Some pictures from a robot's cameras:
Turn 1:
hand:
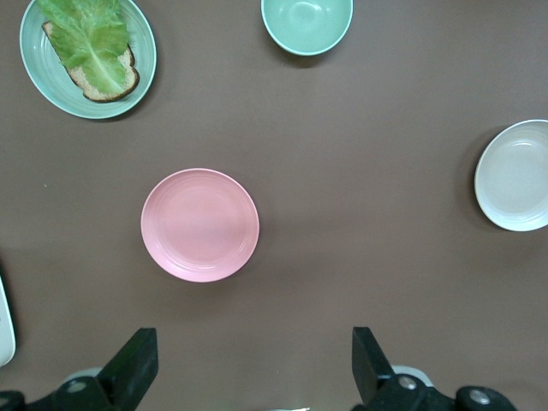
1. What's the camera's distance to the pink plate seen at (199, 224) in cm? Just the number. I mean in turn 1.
58.3
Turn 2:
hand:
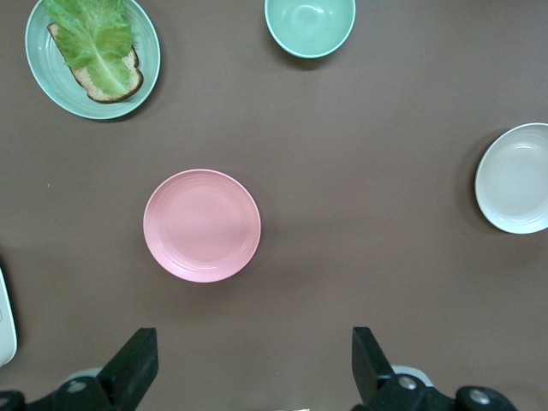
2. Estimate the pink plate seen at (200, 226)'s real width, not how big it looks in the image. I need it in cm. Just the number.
19.9
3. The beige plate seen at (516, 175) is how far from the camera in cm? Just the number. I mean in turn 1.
59.3
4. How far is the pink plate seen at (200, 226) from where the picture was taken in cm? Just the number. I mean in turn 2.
58.6
